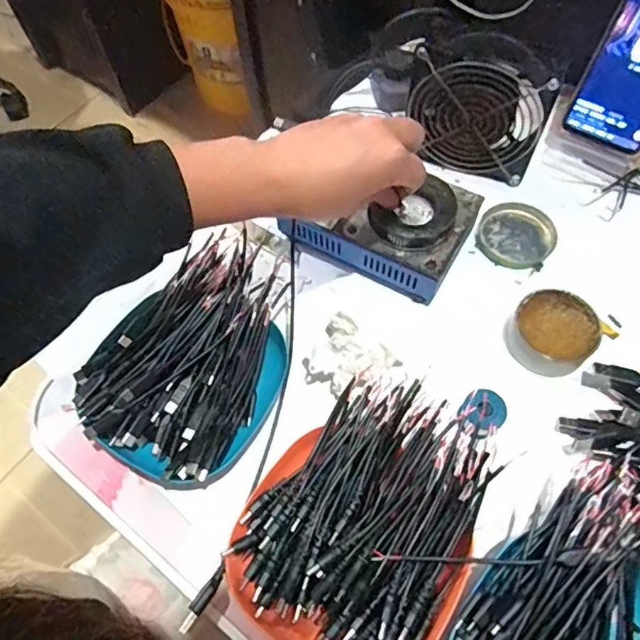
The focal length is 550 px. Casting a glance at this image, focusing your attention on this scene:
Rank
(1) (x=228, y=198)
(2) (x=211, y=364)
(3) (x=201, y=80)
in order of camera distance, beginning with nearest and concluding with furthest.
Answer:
(1) (x=228, y=198) → (2) (x=211, y=364) → (3) (x=201, y=80)

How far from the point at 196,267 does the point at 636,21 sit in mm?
417

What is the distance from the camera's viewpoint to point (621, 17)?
0.459 metres

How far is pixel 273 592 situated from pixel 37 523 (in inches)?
29.76

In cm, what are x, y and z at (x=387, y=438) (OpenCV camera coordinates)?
(4.5, 7.9, 36.6)

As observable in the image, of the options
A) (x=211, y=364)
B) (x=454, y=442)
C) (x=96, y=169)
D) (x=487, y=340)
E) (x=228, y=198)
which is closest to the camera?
(x=96, y=169)

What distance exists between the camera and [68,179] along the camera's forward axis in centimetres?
28.8

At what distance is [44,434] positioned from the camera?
40.7 centimetres

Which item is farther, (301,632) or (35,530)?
(35,530)

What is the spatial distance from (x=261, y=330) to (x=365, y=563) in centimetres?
18.0

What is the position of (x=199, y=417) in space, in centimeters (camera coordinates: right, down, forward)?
(-8.6, 7.0, 39.0)

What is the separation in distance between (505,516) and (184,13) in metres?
1.140

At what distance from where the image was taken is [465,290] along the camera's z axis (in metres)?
0.469

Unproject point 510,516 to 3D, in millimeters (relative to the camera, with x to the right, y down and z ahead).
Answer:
(131, 135, 375)

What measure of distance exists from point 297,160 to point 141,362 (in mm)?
183

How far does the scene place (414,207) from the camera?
43.8 cm

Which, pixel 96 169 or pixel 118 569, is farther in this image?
pixel 118 569

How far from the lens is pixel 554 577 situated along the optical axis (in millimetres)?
318

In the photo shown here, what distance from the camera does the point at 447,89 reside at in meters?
0.461

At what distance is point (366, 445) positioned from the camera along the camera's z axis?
14.28 inches

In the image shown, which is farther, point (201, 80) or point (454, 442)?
point (201, 80)

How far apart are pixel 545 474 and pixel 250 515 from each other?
0.687 ft

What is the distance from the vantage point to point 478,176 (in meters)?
0.516
